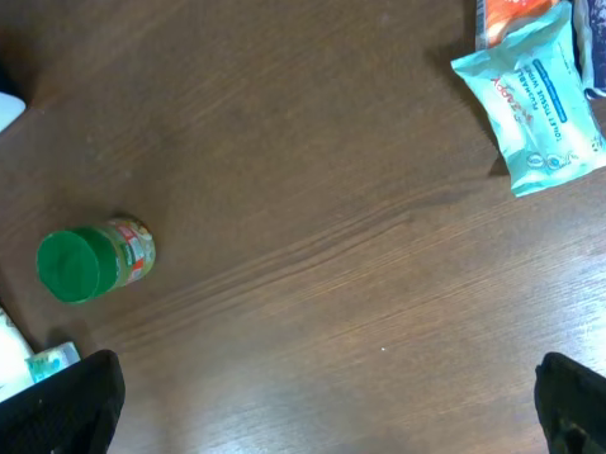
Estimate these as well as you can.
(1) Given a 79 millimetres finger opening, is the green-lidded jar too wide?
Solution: No
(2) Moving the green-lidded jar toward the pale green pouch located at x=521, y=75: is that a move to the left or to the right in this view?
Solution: Right
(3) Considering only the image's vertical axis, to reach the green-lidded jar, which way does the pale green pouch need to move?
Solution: Down
